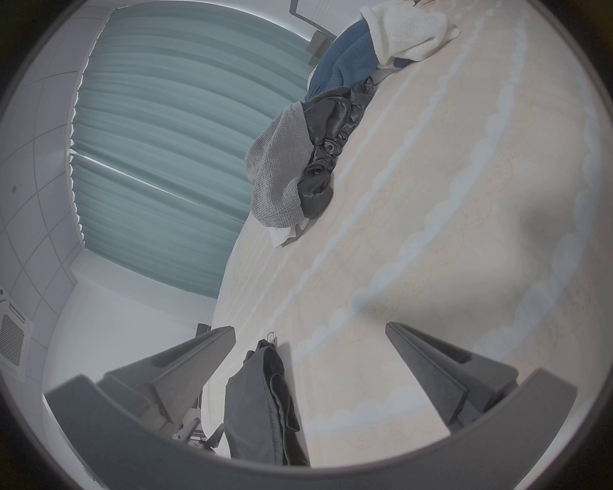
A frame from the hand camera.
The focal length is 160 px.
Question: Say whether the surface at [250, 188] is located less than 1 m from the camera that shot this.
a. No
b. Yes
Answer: a

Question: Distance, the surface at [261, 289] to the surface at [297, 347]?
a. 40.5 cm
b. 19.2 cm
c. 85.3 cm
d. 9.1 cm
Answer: b

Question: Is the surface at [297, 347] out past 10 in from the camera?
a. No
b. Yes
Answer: a

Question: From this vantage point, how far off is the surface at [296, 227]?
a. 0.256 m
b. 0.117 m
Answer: a

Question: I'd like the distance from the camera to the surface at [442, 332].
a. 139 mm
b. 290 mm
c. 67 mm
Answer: c

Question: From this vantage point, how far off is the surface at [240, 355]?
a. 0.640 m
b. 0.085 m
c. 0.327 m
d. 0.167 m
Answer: c

